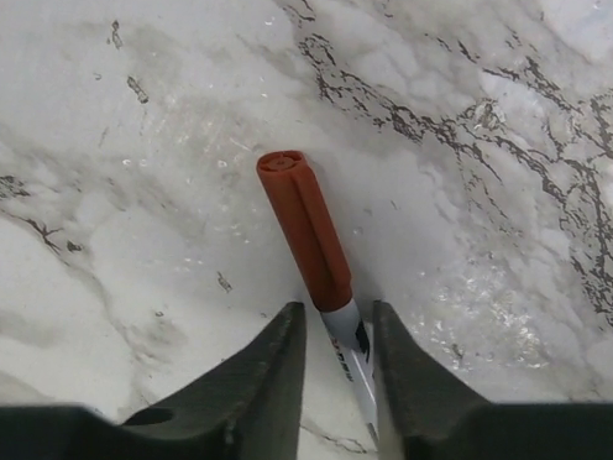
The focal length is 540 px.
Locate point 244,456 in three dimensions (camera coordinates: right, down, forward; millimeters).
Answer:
(-9, 34, 80)

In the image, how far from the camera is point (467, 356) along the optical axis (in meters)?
0.153

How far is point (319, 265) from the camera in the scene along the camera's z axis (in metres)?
0.136

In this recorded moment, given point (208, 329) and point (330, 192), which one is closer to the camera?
point (330, 192)

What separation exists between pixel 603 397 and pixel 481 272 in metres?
0.061

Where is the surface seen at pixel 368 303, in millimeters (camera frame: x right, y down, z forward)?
(18, 21, 149)

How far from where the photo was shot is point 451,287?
0.473 ft

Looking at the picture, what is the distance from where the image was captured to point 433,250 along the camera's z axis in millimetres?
140

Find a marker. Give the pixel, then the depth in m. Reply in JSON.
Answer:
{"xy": [305, 220], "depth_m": 0.131}

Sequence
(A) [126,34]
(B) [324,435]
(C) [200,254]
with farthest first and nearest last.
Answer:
(B) [324,435], (C) [200,254], (A) [126,34]

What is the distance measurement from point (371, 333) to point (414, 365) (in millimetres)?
57

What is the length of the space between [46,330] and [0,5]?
0.285 feet

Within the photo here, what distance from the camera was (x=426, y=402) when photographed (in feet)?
0.250

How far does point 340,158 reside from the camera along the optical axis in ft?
0.437

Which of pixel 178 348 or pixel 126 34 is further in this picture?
pixel 178 348

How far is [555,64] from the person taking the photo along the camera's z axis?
0.119 meters

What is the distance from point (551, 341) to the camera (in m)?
0.148

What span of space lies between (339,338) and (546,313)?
5.9 centimetres
